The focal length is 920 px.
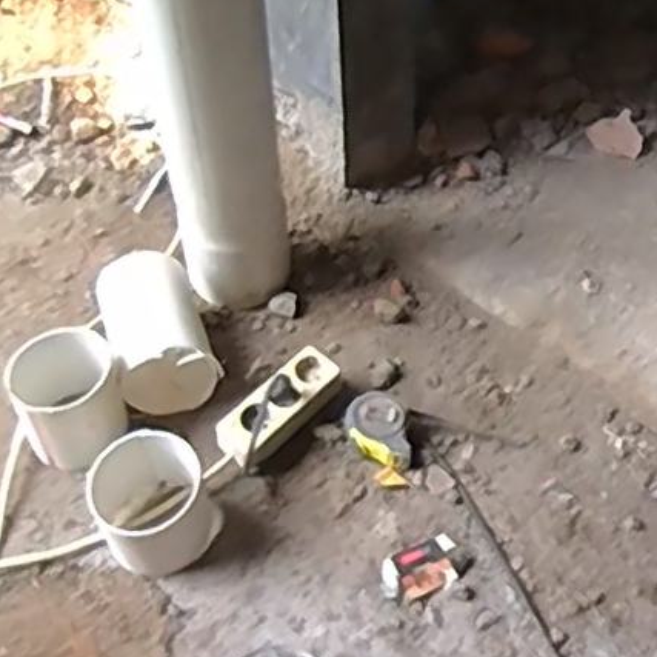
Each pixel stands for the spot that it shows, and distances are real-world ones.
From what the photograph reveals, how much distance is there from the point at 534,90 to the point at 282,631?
3.067 feet

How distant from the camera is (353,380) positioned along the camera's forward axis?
3.876 ft

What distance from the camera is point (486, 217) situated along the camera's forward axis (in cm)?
130.9

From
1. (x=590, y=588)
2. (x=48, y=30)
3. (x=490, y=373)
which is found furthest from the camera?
(x=48, y=30)

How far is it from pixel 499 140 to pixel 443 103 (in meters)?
0.111

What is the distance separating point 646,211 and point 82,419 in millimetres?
823

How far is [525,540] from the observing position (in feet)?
3.347

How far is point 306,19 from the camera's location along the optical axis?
47.43 inches

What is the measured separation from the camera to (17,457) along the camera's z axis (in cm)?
112.1

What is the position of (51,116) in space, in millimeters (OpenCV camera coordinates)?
(-509, -392, 1669)

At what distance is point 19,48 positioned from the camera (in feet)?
5.674

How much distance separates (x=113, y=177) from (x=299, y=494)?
706 mm

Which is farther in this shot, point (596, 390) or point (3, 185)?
point (3, 185)

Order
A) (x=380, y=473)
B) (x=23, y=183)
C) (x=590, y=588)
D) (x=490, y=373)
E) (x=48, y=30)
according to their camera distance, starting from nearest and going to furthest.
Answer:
(x=590, y=588) < (x=380, y=473) < (x=490, y=373) < (x=23, y=183) < (x=48, y=30)

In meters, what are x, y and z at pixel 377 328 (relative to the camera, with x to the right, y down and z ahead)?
(0.068, -0.003, 1.256)

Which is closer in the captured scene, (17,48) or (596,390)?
(596,390)

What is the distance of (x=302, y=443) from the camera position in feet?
3.643

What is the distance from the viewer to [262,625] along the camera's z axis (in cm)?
96.1

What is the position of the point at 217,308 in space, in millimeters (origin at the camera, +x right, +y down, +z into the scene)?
(-153, -31, 1291)

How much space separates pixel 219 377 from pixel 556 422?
0.412 metres

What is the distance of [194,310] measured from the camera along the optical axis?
122.7 centimetres

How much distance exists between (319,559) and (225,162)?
0.470 meters
